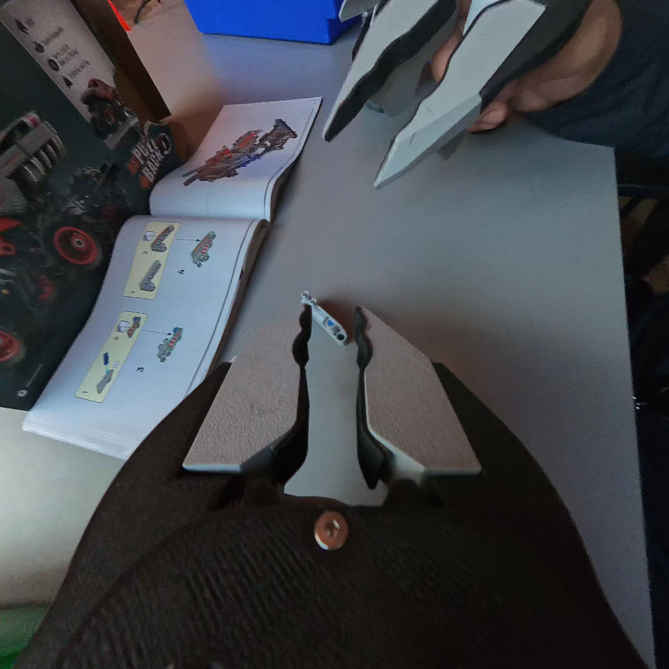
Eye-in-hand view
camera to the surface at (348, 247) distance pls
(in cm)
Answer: 22.1cm
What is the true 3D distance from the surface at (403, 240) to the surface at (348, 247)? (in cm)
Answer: 4.2cm
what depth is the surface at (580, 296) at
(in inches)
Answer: 6.8in
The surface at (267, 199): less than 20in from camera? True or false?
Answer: True
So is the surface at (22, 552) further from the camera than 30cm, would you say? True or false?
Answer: False
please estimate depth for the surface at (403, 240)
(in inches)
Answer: 8.5in
